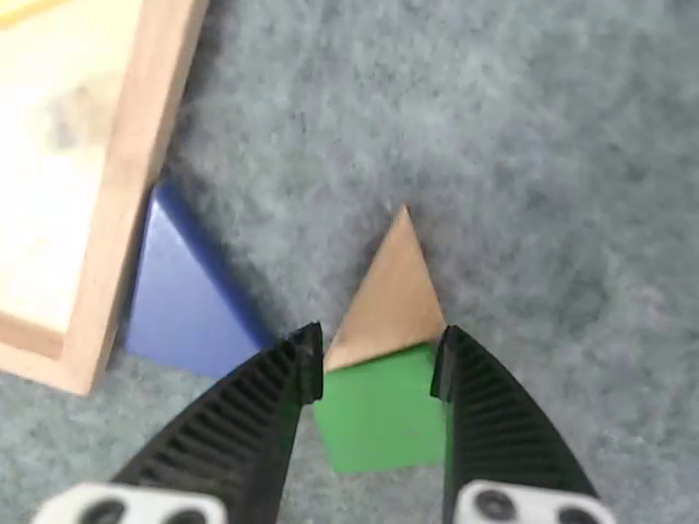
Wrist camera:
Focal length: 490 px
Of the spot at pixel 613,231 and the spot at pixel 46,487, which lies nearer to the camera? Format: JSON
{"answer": "spot at pixel 613,231"}
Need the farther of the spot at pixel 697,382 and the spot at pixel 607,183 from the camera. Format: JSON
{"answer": "spot at pixel 697,382"}
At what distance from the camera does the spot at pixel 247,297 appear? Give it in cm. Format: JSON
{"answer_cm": 13.1}
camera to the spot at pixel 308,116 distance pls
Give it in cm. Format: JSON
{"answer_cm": 11.3}
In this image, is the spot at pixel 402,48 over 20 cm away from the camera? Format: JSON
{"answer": false}
